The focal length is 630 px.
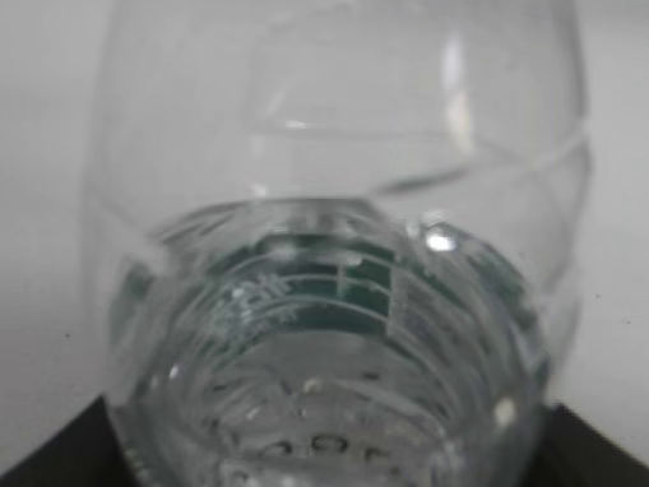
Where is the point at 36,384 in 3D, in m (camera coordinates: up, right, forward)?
(-0.042, -0.085, 0.187)

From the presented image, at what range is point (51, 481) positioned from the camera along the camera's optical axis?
78 millimetres

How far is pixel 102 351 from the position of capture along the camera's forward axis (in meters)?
0.196

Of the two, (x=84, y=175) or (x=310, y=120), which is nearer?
(x=84, y=175)

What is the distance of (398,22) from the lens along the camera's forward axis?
392 millimetres

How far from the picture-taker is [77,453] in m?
0.084

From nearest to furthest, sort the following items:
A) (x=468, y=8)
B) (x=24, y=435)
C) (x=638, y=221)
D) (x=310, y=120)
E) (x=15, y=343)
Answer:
(x=24, y=435) < (x=15, y=343) < (x=638, y=221) < (x=310, y=120) < (x=468, y=8)

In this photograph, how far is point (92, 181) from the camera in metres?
0.263

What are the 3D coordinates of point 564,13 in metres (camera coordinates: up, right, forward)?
(0.150, 0.156, 0.410)

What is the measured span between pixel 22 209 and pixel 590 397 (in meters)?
0.214

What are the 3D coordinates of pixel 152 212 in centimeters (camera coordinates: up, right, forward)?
(1.3, -6.9, 24.9)

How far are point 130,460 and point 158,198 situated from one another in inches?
6.88

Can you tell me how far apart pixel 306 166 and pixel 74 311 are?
4.53 inches

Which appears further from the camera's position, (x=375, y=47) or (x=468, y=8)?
(x=468, y=8)

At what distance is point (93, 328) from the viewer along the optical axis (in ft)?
0.668

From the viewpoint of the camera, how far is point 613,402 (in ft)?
0.618

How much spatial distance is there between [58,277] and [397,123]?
0.558 ft

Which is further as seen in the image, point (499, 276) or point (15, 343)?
point (499, 276)

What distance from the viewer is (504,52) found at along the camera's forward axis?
1.198ft

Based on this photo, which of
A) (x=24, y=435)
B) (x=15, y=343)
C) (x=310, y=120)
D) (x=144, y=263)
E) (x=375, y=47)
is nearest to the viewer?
(x=24, y=435)

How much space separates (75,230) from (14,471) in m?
0.172

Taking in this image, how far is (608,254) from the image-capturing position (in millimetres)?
237

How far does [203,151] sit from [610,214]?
17.3cm
